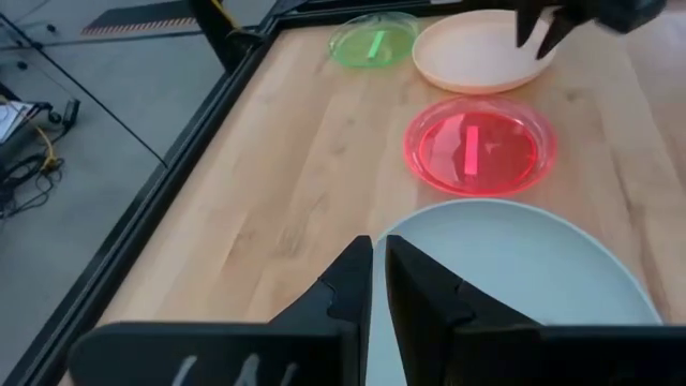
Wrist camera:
Operator: The spot at <314, 232> — depth, in centimetres?
Robot: 36.2
Operator: The spot at <487, 110> — depth, in centimetres?
Robot: 41.4
Operator: The spot at <461, 82> — depth, in centimetres?
Robot: 45.5
Operator: The spot at <609, 210> — depth, in centimetres?
Robot: 31.0
Operator: The spot at <211, 220> — depth, in centimetres?
Robot: 40.1
